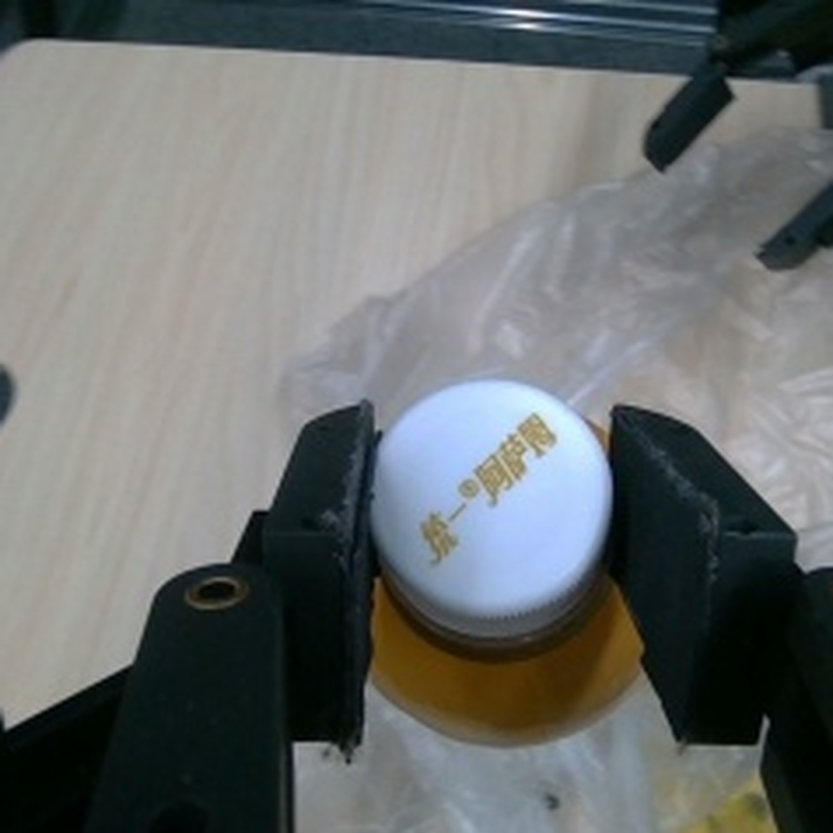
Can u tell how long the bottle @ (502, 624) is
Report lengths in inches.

~2.0 inches

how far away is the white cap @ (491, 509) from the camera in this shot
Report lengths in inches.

~3.6 inches

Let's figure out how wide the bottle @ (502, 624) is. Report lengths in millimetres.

~26 millimetres

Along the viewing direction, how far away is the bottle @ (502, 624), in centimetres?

~9.0 centimetres

